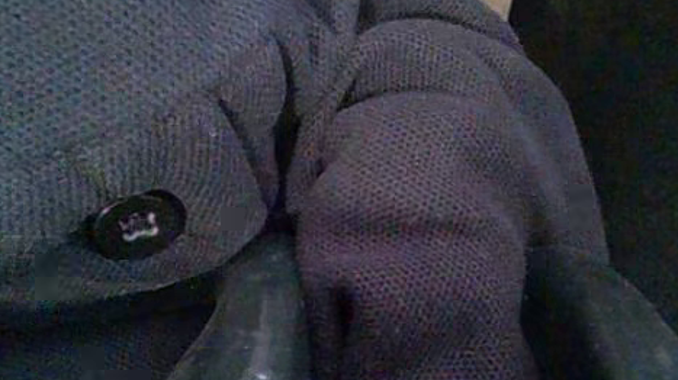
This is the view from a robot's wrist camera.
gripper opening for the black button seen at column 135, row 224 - 1cm
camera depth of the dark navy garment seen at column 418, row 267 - 7cm
